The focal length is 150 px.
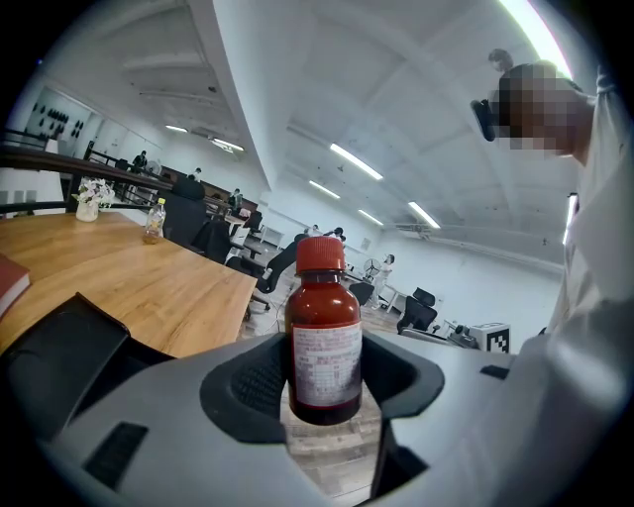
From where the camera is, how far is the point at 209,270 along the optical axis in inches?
22.45

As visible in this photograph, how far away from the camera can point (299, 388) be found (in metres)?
0.066

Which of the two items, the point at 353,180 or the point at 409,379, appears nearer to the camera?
the point at 409,379

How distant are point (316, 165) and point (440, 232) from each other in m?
4.658

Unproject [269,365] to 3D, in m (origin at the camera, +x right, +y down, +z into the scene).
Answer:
(-0.025, 0.054, 0.063)

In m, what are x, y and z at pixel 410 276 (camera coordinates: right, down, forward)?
(3.225, 0.679, 4.794)

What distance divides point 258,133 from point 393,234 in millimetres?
6040

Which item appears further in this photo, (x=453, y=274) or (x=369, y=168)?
(x=453, y=274)

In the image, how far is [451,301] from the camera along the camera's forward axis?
3321mm

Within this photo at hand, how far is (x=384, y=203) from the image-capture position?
4913 mm

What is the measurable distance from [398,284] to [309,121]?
18.650 feet

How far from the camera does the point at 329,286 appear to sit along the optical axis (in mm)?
82

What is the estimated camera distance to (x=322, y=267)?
0.271 ft

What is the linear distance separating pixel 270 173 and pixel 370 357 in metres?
4.849

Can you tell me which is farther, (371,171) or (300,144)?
(300,144)

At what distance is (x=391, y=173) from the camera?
3.332 m

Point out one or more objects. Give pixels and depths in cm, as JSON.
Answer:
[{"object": "red screw cap", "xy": [321, 254], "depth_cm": 8.5}]

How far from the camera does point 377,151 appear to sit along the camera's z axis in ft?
9.302
